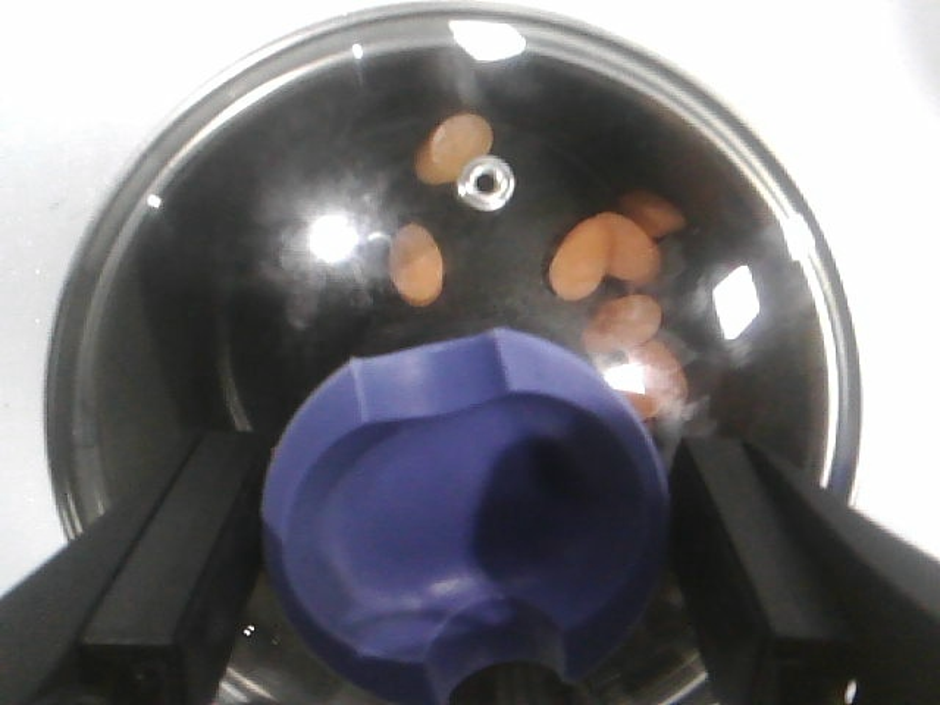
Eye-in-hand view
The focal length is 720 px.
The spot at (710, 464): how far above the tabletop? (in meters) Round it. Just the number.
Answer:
0.15
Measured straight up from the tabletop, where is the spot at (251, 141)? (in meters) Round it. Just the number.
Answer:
0.09
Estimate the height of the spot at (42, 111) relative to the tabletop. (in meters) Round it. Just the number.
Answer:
0.00
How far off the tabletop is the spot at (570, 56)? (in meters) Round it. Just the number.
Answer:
0.09
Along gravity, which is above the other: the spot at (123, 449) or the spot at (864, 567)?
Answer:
spot at (864, 567)
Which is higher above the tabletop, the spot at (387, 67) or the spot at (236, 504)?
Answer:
spot at (236, 504)
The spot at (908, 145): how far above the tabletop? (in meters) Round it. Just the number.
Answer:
0.00
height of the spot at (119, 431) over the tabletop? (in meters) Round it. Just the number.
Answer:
0.08
